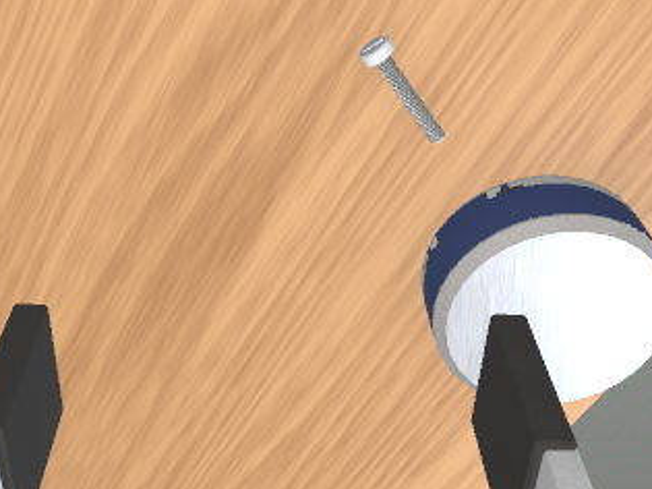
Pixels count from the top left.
- How far is the can at x=553, y=278 from me, looking through this camera (inches)? Just the number.
= 11.6
- How far is the surface at x=350, y=251 from me, looking through this camera (inches)? Just the number.
= 12.9
- How far is the surface at x=628, y=214 from me, looking through this camera (inches)? Just the number.
= 11.9
- How far is the bolt at x=400, y=83 from me, looking through this camera (inches)? Just the number.
= 11.1
- How far is the surface at x=135, y=127 from me, looking through this camera (inches)? Just the number.
= 11.5
